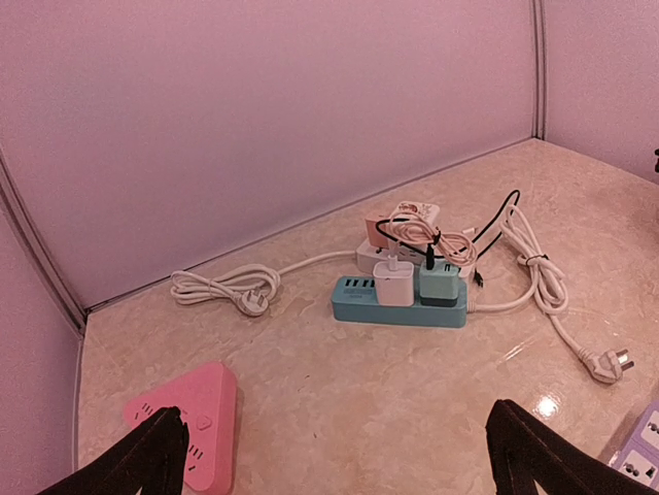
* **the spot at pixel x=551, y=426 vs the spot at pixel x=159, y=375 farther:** the spot at pixel x=159, y=375
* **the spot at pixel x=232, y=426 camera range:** 310 mm
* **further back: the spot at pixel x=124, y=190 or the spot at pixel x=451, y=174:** the spot at pixel x=451, y=174
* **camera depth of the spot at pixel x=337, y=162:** 664 mm
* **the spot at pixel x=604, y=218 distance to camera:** 504 mm
